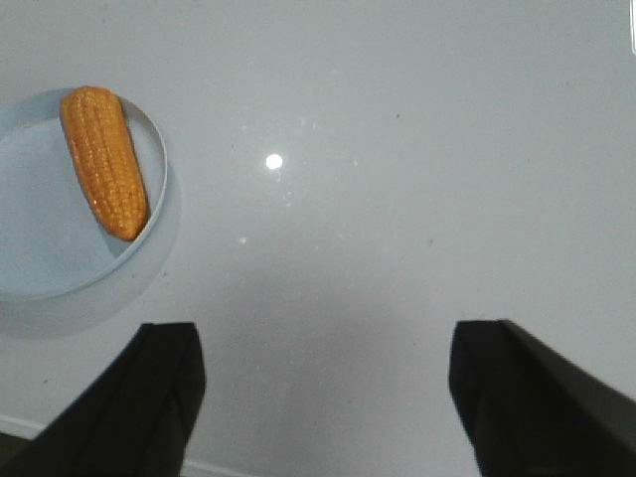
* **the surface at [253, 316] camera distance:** 35.6 cm
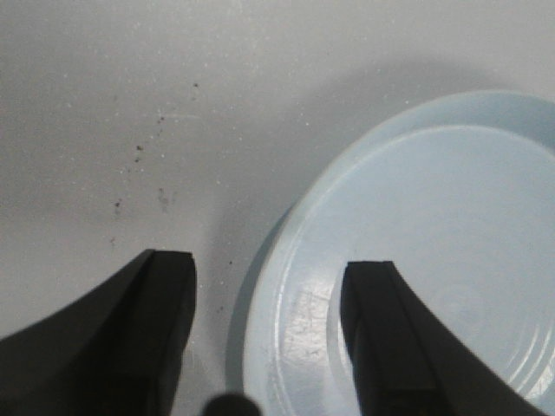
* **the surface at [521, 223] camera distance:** 19.5 cm
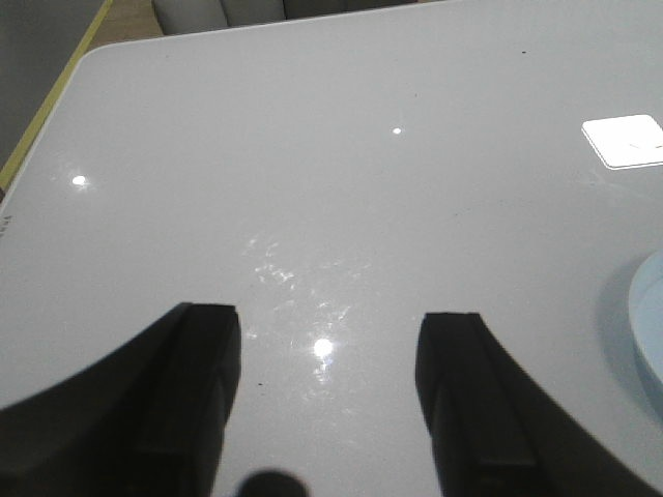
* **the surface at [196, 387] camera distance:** 8.9 cm
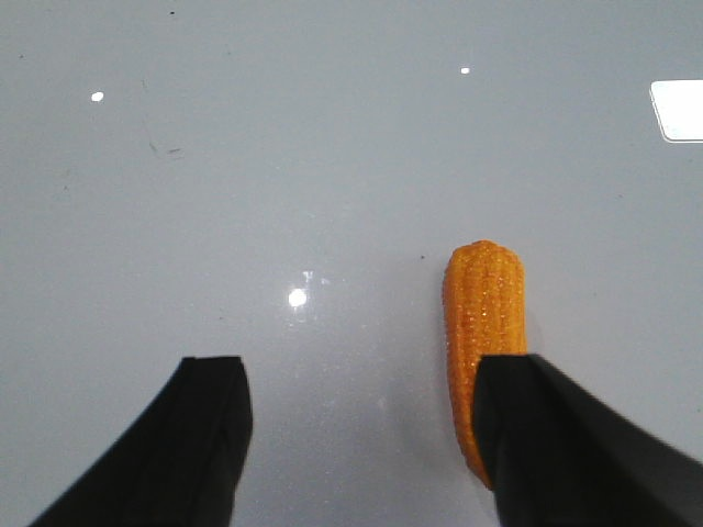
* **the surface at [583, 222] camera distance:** 37.3 cm
